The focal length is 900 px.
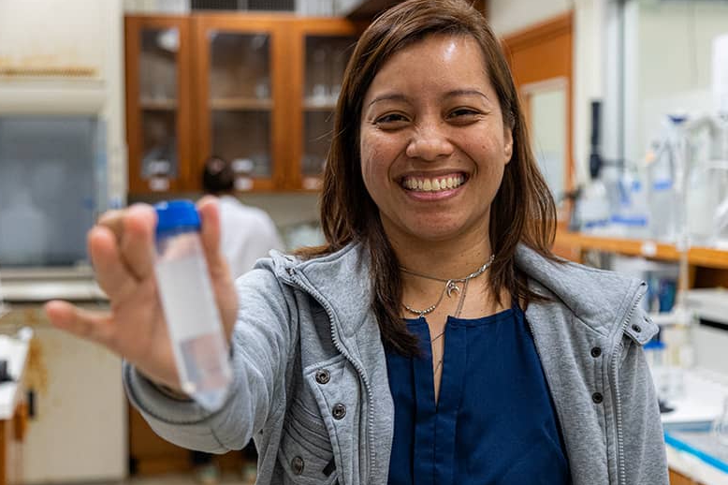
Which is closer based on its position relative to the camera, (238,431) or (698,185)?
(238,431)

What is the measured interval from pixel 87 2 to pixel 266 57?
1.11 meters

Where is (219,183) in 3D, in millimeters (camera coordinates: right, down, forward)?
(-716, -294, 4433)

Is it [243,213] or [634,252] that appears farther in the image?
[243,213]

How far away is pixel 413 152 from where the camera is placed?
1.17 metres

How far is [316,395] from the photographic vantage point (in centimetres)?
113

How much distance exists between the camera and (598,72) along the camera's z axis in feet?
12.0

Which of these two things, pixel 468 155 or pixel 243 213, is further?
pixel 243 213

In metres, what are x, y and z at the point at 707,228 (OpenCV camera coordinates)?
(1.05, -0.04, 2.75)

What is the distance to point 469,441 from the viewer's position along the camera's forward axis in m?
1.16

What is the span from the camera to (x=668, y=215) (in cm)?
286

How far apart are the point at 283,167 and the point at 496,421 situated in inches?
157

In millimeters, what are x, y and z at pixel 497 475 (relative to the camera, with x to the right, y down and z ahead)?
(169, 295, 1139)

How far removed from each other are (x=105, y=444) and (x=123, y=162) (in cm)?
138

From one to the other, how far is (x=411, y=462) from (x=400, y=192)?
354 mm

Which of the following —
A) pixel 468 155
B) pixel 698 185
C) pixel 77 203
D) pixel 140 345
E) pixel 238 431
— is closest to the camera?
pixel 140 345

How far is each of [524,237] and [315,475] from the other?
49 centimetres

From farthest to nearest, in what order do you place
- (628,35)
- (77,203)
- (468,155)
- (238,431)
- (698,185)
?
1. (77,203)
2. (628,35)
3. (698,185)
4. (468,155)
5. (238,431)

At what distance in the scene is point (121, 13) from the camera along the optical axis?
4427 mm

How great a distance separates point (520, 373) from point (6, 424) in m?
1.64

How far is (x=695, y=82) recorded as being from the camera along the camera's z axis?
330 cm

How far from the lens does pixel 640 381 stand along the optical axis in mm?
1220

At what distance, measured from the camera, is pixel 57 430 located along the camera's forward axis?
423 centimetres
